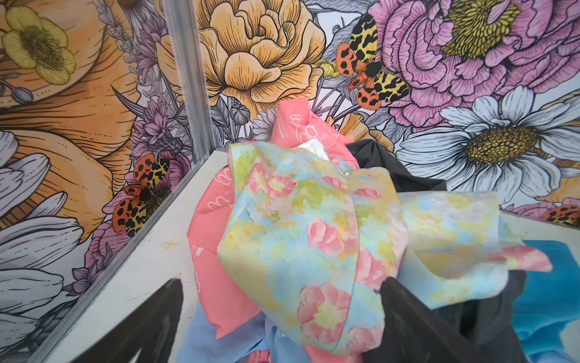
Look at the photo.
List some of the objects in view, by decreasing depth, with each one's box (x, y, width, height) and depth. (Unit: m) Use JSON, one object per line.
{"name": "black cloth", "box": [346, 139, 101, 53], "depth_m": 0.406}
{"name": "white cloth", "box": [297, 139, 33, 22], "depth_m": 0.332}
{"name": "blue cloth", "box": [177, 305, 134, 58], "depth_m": 0.221}
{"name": "pink printed fabric", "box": [187, 99, 175, 264], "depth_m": 0.216}
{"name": "floral pastel fabric", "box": [397, 191, 155, 118], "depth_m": 0.193}
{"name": "floral pastel fabric", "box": [218, 142, 190, 213], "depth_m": 0.180}

